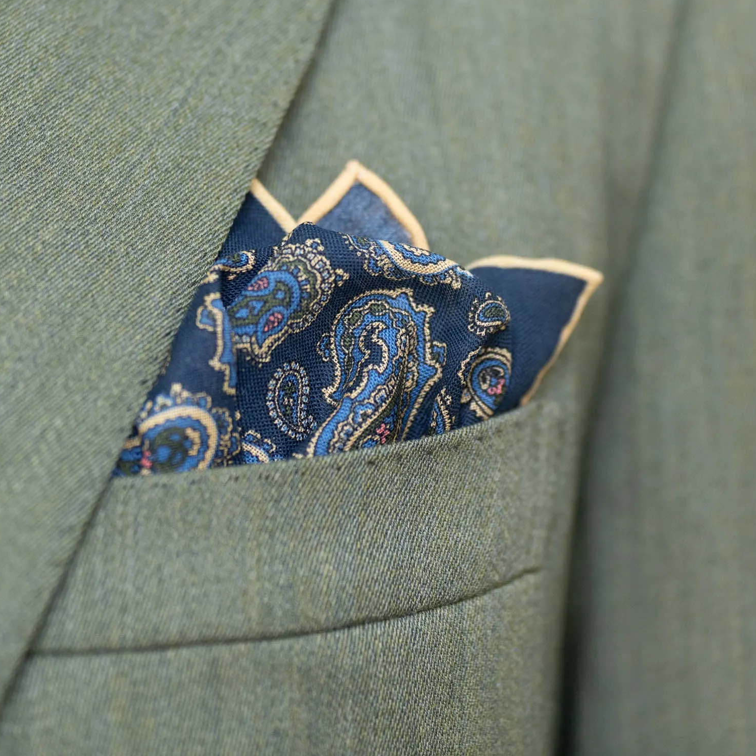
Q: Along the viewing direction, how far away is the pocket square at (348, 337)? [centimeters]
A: 37.7 centimetres.
